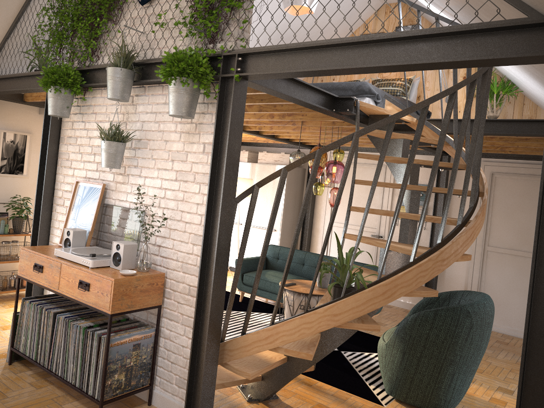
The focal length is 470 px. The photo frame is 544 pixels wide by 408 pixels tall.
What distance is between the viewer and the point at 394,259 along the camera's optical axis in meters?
3.48

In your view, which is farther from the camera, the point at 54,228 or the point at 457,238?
the point at 54,228

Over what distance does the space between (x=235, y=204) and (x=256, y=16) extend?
161 inches

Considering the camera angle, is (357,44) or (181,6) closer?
(357,44)

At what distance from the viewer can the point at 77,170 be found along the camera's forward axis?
420 centimetres

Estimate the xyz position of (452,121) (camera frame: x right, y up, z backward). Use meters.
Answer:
(1.79, 0.61, -4.65)

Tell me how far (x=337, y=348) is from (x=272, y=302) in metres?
1.82

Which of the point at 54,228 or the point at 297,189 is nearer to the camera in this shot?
the point at 54,228

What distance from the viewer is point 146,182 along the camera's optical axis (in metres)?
3.63

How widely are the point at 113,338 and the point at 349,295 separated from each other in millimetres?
1577

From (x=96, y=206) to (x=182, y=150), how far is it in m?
0.99

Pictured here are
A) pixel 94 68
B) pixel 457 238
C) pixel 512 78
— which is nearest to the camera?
pixel 457 238

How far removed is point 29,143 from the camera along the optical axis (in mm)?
6146

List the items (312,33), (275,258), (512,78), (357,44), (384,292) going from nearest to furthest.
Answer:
1. (357,44)
2. (384,292)
3. (512,78)
4. (275,258)
5. (312,33)

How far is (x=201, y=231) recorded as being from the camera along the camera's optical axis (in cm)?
324

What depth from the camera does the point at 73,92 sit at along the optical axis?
4.05 metres

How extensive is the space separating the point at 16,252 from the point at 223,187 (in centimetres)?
403

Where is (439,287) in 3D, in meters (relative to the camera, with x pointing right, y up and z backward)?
(2.45, -1.52, -6.89)

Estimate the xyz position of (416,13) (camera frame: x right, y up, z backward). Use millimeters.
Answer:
(2236, 2643, -7298)

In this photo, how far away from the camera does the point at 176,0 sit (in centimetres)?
350

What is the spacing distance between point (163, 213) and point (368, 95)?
3.00 m

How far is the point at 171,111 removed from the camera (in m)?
3.12

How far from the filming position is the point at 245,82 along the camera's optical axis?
3106 mm
